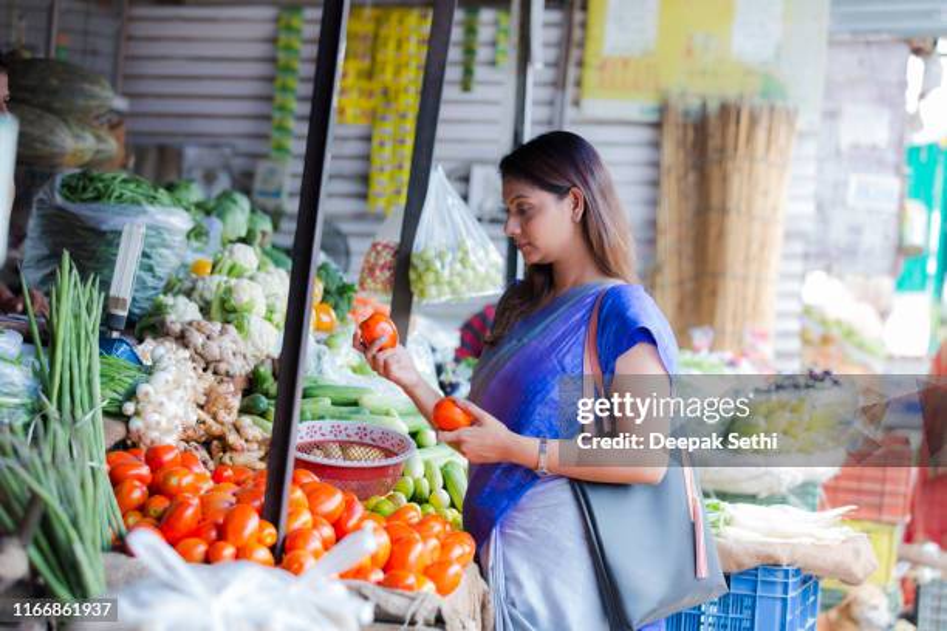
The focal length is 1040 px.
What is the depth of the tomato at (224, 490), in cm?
274.0
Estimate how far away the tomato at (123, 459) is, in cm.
285.4
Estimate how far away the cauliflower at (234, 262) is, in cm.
485.5
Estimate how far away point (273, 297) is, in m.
4.715
